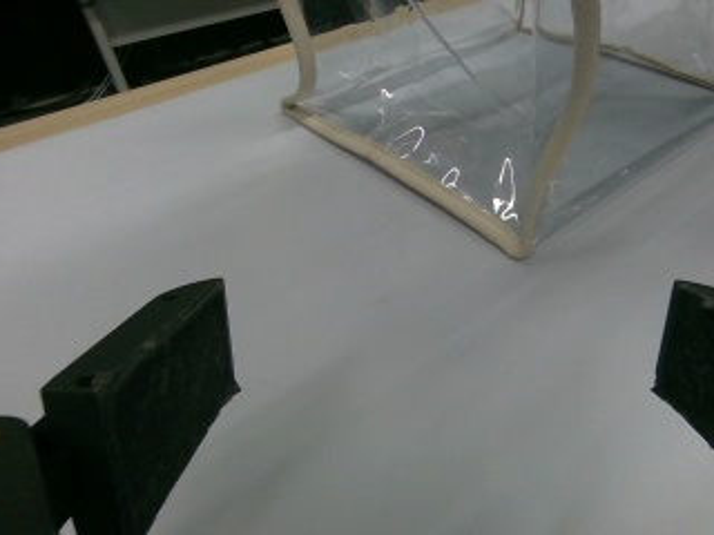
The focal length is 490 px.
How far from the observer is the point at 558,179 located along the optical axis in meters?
0.259

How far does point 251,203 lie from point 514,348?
15.7 cm

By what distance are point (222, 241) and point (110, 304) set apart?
0.183 feet

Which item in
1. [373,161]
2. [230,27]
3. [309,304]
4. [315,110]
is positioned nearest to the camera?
[309,304]

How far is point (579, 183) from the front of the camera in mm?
254

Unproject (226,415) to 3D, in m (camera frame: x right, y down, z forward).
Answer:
(-0.046, 0.053, 0.176)

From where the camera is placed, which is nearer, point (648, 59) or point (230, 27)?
point (648, 59)

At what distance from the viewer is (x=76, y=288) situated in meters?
0.230

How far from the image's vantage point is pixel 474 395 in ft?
0.563

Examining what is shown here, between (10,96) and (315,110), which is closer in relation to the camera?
(315,110)

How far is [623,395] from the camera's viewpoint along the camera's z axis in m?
0.165

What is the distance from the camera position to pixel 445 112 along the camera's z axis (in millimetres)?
320

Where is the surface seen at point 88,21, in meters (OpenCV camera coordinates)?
(-0.867, -0.800, 1.648)

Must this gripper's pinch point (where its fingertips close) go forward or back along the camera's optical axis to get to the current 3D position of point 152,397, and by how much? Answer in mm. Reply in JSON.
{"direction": "back", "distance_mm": 43}

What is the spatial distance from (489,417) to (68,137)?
0.323 meters

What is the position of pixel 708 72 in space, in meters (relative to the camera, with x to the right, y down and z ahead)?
(0.261, -0.146, 0.335)

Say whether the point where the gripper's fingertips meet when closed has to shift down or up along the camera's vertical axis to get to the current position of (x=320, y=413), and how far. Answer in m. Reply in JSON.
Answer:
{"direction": "down", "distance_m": 0.044}

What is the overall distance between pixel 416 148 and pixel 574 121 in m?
0.116

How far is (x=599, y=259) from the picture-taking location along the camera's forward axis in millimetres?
213

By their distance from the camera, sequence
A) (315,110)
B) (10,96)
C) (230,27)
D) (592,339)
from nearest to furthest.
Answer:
1. (592,339)
2. (315,110)
3. (10,96)
4. (230,27)

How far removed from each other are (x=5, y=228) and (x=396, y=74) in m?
0.267

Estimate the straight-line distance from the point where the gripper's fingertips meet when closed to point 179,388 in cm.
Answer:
6.0

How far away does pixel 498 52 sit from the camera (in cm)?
38.6

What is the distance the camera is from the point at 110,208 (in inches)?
10.78

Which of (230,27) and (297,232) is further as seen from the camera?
(230,27)

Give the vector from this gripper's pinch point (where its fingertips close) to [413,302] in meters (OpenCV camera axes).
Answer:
(0.004, 0.007, 0.093)

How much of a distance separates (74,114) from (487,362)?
0.343 metres
